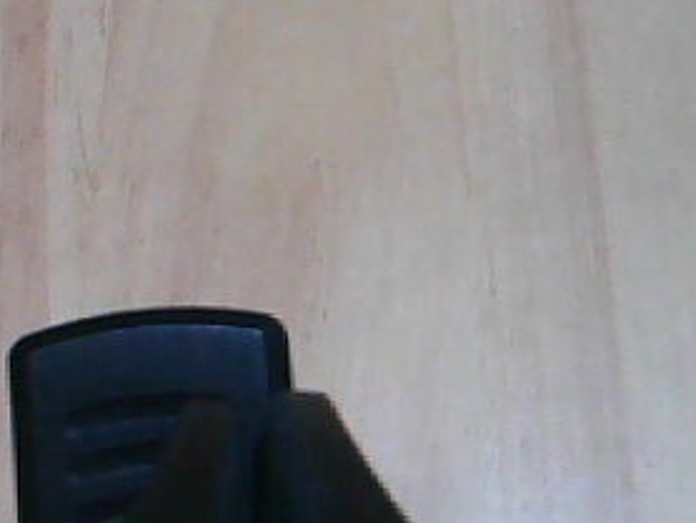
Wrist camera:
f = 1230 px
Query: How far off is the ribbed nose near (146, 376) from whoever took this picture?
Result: 14.1 centimeters
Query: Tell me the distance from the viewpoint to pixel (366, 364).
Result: 23.9 centimeters
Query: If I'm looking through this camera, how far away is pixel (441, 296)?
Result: 24.4 centimeters
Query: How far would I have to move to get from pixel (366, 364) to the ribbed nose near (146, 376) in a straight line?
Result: 10.2 centimeters
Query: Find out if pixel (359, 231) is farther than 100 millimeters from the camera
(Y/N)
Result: Y
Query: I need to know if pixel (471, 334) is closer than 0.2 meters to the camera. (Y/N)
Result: N
